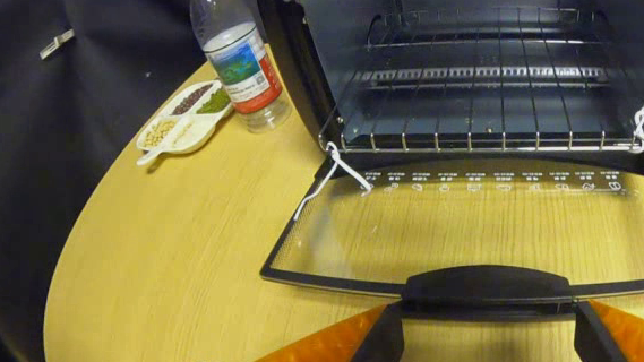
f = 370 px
Input: From the camera, how far is pixel (614,10), in cm? Roughly is fine.
Output: 23 cm
Input: Relative to the camera, is the black door handle farther off than pixel (249,40)? Reply YES or NO.
Output: NO
